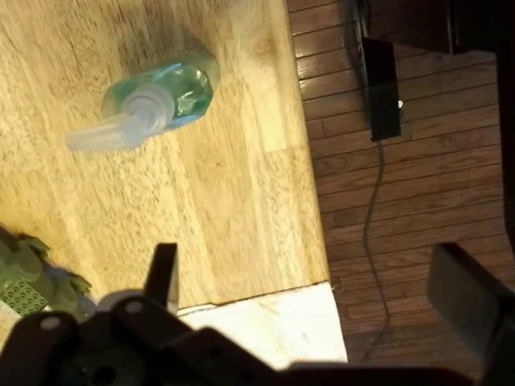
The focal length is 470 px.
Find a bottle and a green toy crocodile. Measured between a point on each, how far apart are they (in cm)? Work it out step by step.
Bottle: at (159, 99), depth ≈ 26.3 cm
Green toy crocodile: at (31, 289), depth ≈ 41.4 cm
Difference across the image ≈ 18.9 cm
Depth difference = 41.4 - 26.3 = 15.1 cm
Straight-line distance = √(difference across the image² + depth difference²) = √(18.9² + 15.1²) = 24.2 cm
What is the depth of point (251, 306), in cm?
46.4
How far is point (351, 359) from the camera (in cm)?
161.2
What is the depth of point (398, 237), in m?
1.431
